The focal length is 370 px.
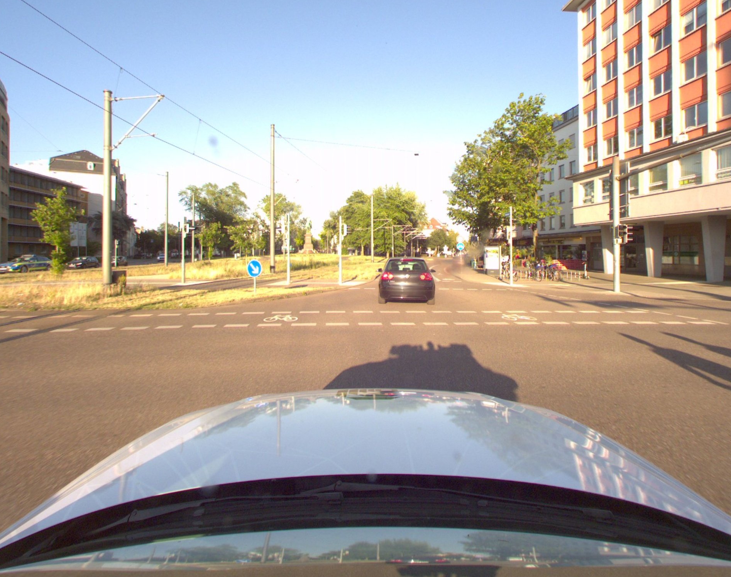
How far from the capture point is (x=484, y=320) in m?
8.60

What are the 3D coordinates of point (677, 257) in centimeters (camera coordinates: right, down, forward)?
(2469, -250, 2978)

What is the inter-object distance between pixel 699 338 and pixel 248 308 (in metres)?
10.0

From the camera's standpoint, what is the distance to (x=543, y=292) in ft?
54.7

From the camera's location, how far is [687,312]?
34.6 feet

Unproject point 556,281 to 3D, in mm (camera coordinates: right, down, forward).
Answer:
(12230, -519, 24213)

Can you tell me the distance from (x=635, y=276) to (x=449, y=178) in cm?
1995

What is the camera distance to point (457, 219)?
4220 cm

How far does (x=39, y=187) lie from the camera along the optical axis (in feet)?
225

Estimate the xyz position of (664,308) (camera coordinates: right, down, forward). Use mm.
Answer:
(8957, 546, 11472)

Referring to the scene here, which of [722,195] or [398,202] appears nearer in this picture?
[722,195]

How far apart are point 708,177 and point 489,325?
70.1 ft

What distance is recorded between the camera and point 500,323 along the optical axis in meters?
8.18

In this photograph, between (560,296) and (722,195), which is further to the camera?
(722,195)

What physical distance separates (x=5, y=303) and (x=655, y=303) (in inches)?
798

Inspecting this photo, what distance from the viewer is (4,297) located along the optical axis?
1138cm

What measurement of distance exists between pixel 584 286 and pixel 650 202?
9.51 metres

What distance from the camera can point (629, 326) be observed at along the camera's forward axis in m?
8.15

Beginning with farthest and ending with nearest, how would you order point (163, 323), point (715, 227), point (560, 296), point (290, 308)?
point (715, 227)
point (560, 296)
point (290, 308)
point (163, 323)

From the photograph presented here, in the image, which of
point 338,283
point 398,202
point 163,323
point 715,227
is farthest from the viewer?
point 398,202

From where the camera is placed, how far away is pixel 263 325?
790 cm

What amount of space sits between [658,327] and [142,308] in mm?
12745
